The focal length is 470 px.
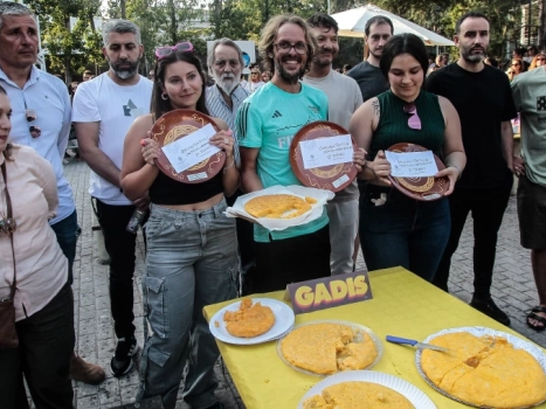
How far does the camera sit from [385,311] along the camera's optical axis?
86.4 inches

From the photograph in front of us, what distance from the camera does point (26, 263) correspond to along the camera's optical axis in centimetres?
231

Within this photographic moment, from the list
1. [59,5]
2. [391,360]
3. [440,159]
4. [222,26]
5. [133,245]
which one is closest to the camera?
[391,360]

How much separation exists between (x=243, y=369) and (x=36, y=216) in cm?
134

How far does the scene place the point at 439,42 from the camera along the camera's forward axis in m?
12.0

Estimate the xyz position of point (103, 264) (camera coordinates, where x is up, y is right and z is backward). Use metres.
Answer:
(-0.75, -2.10, -5.83)

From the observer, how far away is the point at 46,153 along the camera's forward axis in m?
3.05

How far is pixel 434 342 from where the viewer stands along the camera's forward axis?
6.12 feet

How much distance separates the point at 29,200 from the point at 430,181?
7.08 ft

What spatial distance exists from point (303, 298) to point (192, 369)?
1116mm

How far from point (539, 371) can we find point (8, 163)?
8.18 ft

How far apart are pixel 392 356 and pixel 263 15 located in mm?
41768

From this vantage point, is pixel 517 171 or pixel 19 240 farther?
pixel 517 171

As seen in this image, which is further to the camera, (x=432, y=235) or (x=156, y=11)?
(x=156, y=11)

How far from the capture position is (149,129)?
2588 millimetres

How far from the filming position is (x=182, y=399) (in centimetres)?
311

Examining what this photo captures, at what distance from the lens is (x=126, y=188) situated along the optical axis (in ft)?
8.40

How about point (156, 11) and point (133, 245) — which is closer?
point (133, 245)

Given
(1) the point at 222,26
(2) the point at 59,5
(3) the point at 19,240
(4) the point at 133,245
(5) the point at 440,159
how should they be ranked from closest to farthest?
(3) the point at 19,240 → (5) the point at 440,159 → (4) the point at 133,245 → (2) the point at 59,5 → (1) the point at 222,26

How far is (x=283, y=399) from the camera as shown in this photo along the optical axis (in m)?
1.63

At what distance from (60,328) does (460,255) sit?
4691 millimetres

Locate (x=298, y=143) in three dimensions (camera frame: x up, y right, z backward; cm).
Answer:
(36, 15, -271)

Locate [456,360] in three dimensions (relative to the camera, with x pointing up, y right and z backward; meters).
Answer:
(-0.58, 0.69, -1.72)
